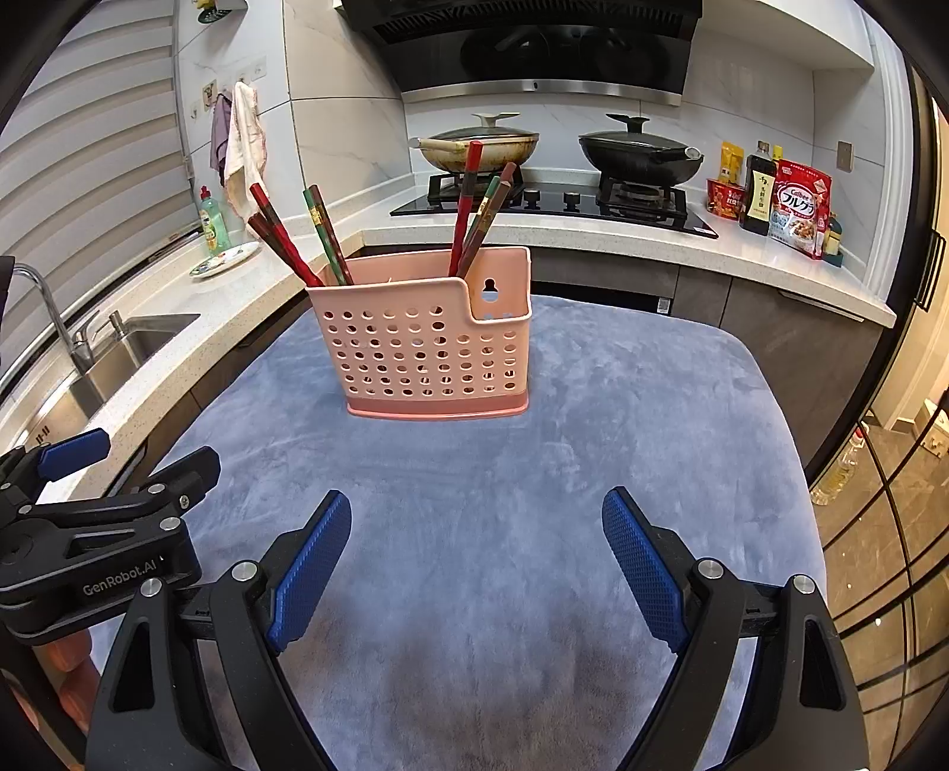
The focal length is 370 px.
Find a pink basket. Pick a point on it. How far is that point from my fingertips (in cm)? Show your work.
Where the fingertips would meet: at (479, 500), depth ≈ 12.9 cm
Pink basket: at (420, 346), depth ≈ 30.1 cm
Forward = object depth − fingertip depth = 30.1 − 12.9 = 17.2 cm
Right of the fingertips ≈ -4.8 cm
Down from the fingertips ≈ -8.0 cm
Straight-line distance = √(forward² + right² + down²) = √(17.2² + (-4.8)² + (-8.0)²) = 19.6 cm
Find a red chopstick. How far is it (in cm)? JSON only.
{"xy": [473, 162], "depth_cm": 19.9}
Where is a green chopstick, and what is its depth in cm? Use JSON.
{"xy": [308, 196], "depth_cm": 27.1}
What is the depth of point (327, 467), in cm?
31.5
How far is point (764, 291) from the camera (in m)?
0.56
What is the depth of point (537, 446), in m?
0.32
